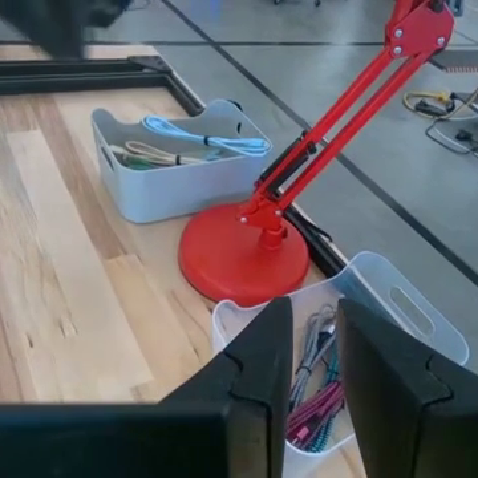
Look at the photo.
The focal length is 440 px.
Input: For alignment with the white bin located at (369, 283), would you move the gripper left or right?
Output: right
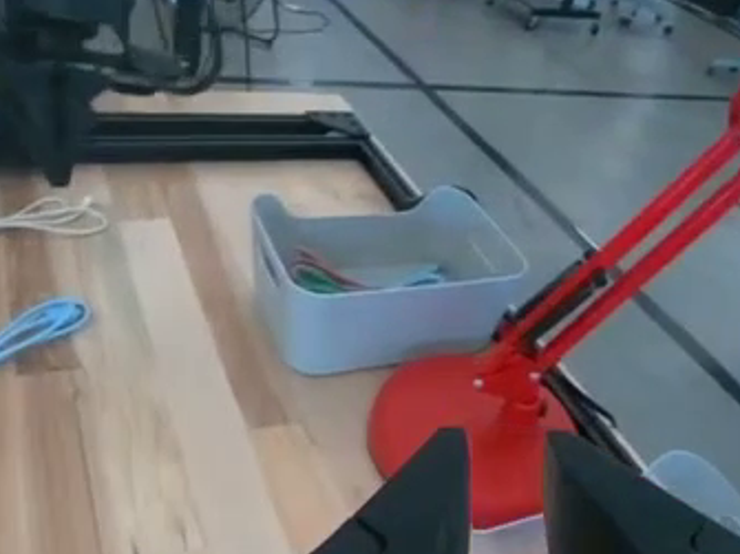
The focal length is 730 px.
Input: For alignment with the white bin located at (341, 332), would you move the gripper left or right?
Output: left
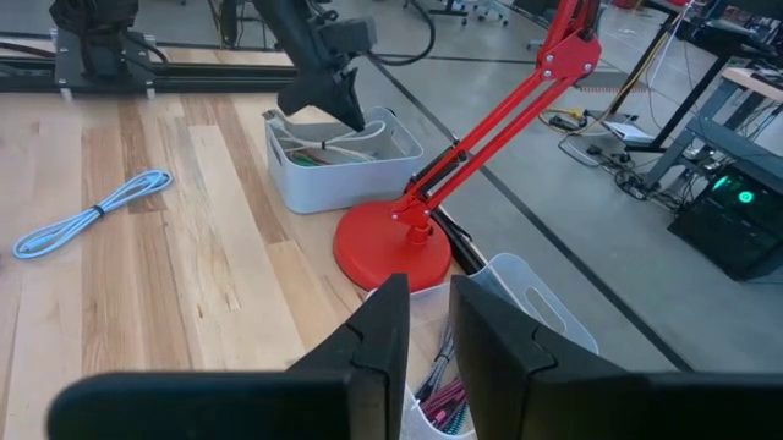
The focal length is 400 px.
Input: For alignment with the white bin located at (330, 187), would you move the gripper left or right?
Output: left
